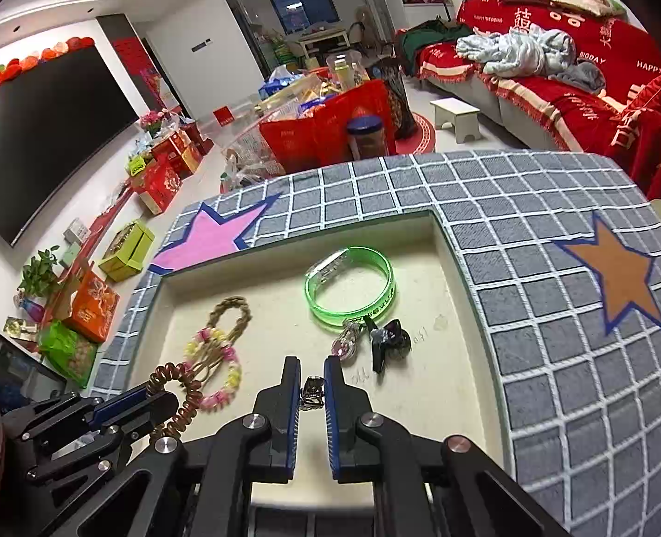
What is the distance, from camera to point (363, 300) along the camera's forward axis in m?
0.228

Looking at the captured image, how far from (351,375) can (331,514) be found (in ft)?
0.326

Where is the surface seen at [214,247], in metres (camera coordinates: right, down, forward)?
(-0.151, -0.030, 0.350)

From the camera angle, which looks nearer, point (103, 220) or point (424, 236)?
point (424, 236)

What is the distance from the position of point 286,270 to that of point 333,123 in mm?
504

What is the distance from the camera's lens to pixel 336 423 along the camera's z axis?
79 mm

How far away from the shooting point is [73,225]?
52.54 inches

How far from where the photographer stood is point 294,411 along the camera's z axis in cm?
8.5

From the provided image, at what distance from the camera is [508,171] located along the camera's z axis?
0.297 meters

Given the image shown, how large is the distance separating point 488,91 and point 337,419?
5.348 feet

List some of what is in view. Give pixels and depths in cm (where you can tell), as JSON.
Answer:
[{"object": "braided tan band", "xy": [229, 316]}, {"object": "black clip", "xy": [389, 344], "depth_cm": 18.3}, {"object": "beaded pink-yellow bracelet", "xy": [220, 372]}, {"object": "green bangle", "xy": [350, 288]}, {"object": "small metal hair clip", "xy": [313, 393], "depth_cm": 13.1}, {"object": "grey checked cloth", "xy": [549, 349], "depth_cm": 15.8}]

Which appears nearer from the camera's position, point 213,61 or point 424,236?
point 424,236

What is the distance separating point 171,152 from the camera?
80.84 inches

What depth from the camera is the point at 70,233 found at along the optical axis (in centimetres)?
130.5

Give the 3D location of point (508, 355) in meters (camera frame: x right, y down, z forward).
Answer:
(0.127, 0.058, 0.167)

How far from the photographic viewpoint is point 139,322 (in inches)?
11.65

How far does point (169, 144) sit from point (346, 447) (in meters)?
2.623

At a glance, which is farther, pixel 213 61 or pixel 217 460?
pixel 213 61
